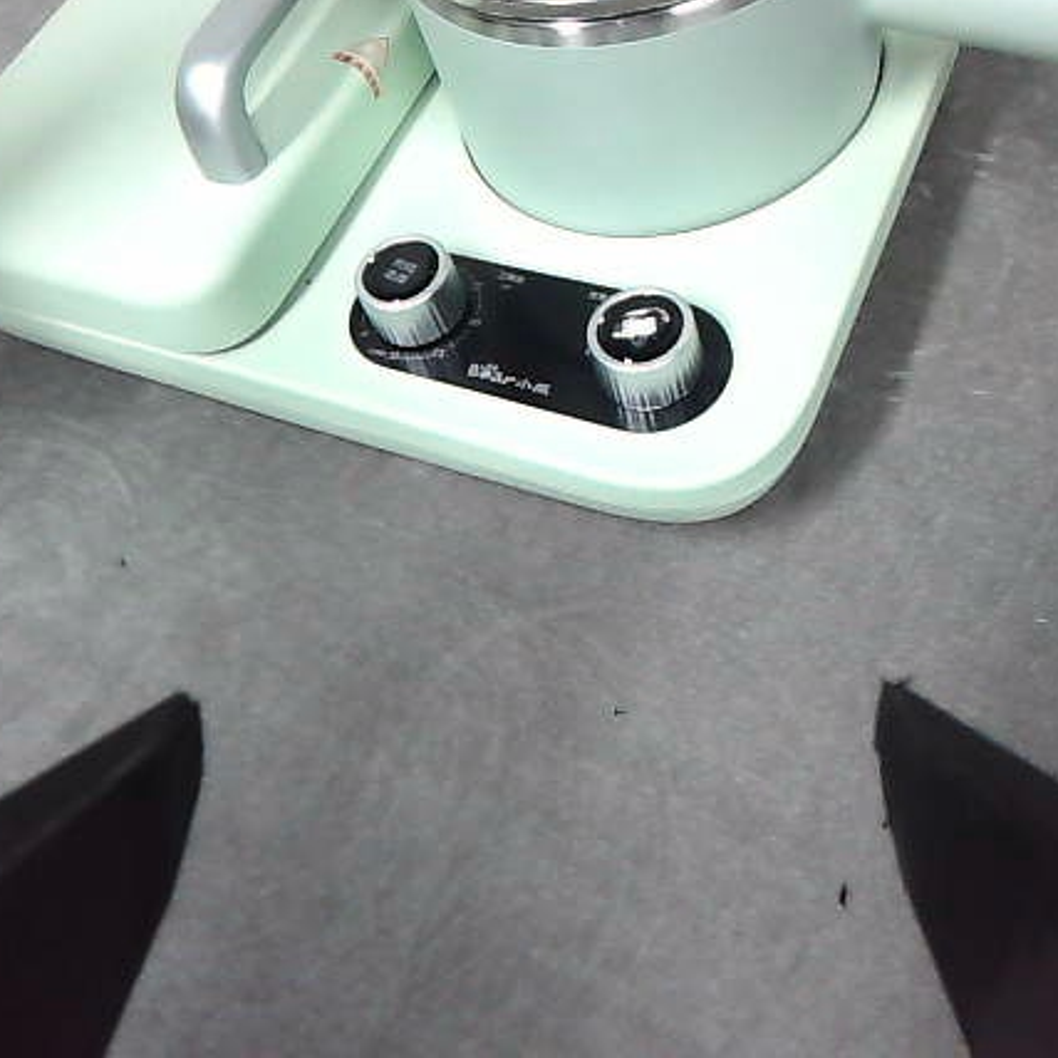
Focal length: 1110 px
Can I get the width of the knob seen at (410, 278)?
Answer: 3.2 cm
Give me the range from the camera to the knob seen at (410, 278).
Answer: 36.3 cm
